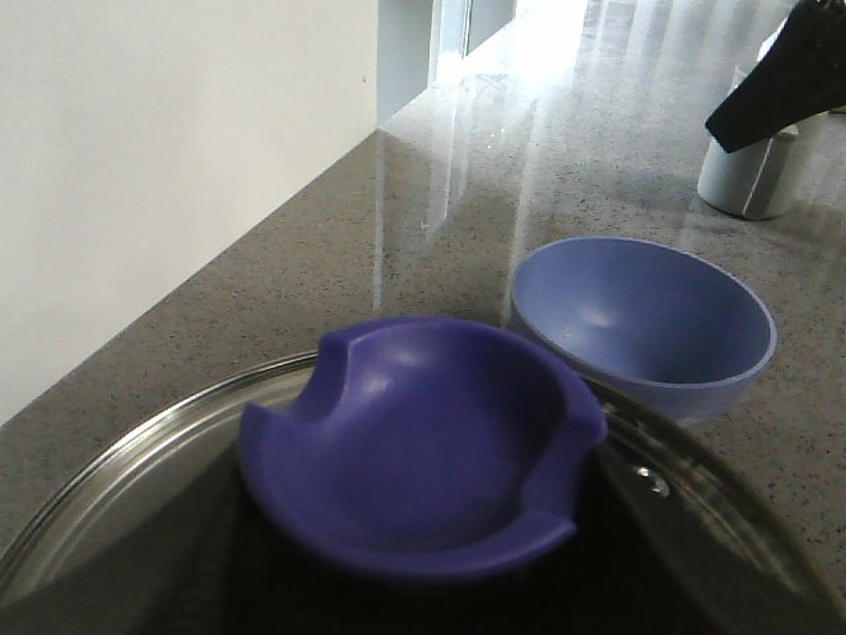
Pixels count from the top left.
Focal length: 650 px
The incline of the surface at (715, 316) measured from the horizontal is 77 degrees.
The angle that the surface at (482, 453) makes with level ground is 7 degrees.
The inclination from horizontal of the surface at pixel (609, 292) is 65 degrees.
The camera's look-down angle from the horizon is 37 degrees.
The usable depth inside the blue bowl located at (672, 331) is 5.8 cm.
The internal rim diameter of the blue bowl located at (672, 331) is 13.9 cm.
